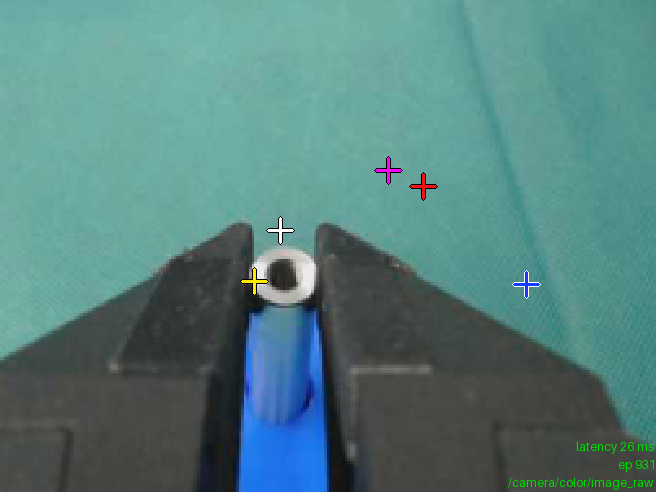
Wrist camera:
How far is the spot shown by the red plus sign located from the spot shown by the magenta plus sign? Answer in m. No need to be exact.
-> 0.01 m.
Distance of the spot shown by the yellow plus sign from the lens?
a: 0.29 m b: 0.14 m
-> b
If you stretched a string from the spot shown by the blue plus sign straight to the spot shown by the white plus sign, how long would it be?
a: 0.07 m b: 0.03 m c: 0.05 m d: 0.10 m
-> a
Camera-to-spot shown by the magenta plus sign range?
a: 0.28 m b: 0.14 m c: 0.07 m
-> a
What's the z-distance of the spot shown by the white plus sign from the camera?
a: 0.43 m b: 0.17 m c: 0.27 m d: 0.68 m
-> c
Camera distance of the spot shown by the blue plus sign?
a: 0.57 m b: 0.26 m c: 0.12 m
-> b
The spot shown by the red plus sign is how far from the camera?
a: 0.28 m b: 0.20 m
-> a
